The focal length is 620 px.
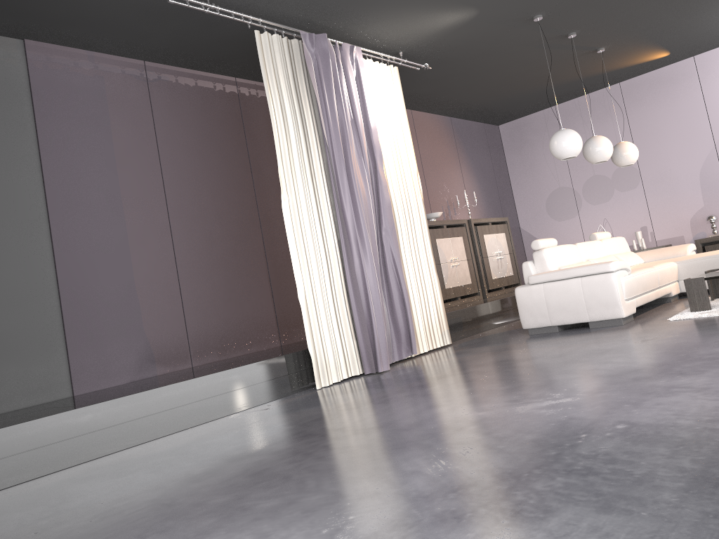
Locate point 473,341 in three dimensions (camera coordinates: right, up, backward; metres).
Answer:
(1.11, -1.00, -6.05)

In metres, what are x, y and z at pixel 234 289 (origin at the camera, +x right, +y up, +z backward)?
(-1.14, -0.47, -5.70)

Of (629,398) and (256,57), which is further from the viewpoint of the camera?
(256,57)

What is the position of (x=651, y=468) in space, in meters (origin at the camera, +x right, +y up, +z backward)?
(0.83, -0.65, -1.76)

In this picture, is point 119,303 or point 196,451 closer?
point 196,451

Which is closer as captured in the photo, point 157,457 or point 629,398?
point 629,398

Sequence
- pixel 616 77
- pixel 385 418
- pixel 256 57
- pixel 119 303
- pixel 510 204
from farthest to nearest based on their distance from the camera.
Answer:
1. pixel 510 204
2. pixel 616 77
3. pixel 256 57
4. pixel 119 303
5. pixel 385 418

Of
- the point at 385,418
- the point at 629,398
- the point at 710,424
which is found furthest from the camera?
the point at 385,418

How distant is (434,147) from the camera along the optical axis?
8.75 meters

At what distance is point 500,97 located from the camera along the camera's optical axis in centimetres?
872

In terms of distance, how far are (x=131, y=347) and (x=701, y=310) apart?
4.54m

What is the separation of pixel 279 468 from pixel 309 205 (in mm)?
2721

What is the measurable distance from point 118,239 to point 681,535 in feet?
14.8

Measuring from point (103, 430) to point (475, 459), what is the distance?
2368mm

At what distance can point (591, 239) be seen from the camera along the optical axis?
715 centimetres

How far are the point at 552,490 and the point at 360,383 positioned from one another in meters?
2.92

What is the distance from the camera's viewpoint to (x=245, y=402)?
4.33 meters

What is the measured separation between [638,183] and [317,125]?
575cm

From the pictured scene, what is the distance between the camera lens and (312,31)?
5.49 metres

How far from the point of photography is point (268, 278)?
6026mm

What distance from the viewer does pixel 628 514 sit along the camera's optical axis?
1487 mm

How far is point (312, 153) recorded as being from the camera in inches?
203

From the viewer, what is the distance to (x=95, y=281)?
15.6 feet
